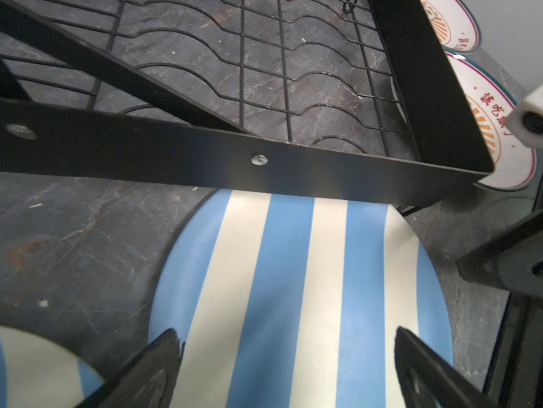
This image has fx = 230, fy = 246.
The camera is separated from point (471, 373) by 166 mm.
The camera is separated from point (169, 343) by 89 mm.
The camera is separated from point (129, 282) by 140 mm.
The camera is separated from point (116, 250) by 145 mm.
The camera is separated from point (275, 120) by 201 mm.
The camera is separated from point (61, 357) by 122 mm.
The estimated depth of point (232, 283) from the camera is 148 mm.
